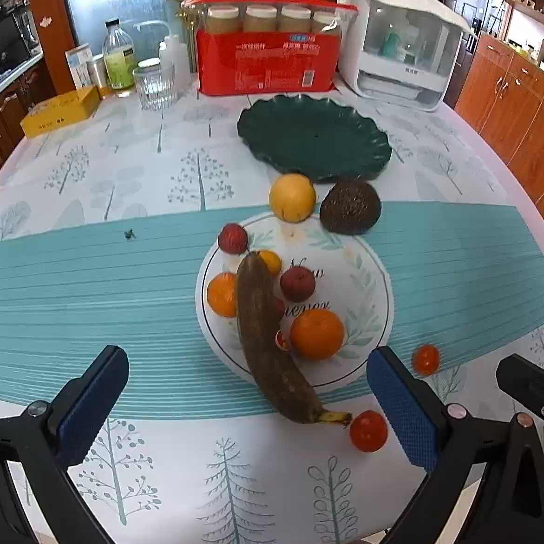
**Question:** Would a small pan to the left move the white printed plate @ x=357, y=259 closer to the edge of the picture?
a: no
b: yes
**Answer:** b

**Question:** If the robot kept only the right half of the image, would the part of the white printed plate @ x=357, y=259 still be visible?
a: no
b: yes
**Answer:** b

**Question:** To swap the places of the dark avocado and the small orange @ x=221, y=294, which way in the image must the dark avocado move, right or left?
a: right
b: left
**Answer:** b

